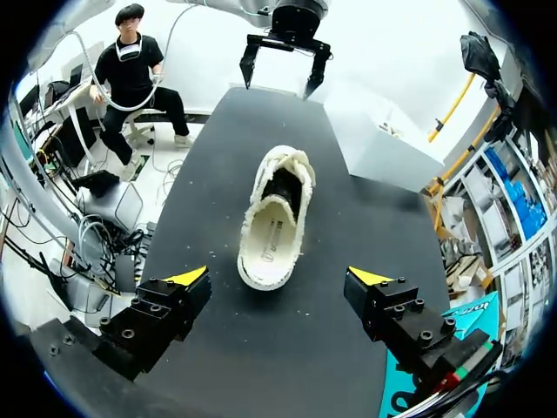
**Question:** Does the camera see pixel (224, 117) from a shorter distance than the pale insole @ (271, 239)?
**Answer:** No.

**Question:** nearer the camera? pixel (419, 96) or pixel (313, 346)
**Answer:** Pixel (313, 346).

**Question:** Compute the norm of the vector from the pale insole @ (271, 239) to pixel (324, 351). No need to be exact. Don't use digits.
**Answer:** Nineteen centimetres.

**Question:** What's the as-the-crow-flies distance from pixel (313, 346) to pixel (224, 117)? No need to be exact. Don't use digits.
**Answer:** Fifty-four centimetres.

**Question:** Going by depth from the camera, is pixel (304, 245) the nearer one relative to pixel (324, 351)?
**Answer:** No.

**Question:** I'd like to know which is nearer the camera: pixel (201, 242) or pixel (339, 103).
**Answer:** Pixel (201, 242).

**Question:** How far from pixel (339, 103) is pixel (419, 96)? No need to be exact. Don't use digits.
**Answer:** One hundred forty-four centimetres.

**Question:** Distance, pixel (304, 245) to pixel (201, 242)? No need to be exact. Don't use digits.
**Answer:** Sixteen centimetres.

